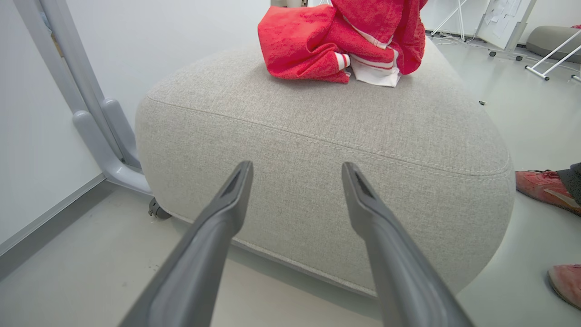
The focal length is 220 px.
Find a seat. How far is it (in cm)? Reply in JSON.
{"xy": [317, 127], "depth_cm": 25.8}
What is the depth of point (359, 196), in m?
0.083
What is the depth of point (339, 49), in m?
0.290
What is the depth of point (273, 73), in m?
0.302
